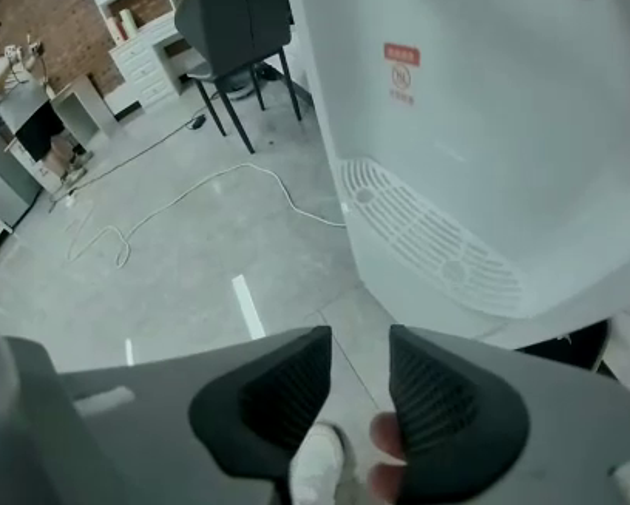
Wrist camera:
[request] The round drip grille at pixel (430, 241) and the spot at pixel (366, 192): which is further from the camera?
[reply] spot at pixel (366, 192)
[request] Checking: how far is the spot at pixel (334, 164) from my camera right now (meters)? Number only.
[reply] 0.260
[request] Which is further off, the spot at pixel (275, 167) or the spot at pixel (289, 108)?
[reply] spot at pixel (289, 108)
[request] Please tell me the depth of the spot at pixel (179, 291) as seen from the camera. I need it in meters. Number only.
[reply] 0.806
[request] Compare the depth of the spot at pixel (204, 241) and the spot at pixel (155, 190); which is closer to the camera?
[reply] spot at pixel (204, 241)
[request] What distance is there between the round drip grille at pixel (430, 241) and the spot at pixel (334, 164) (meters)? Number only.
[reply] 0.146
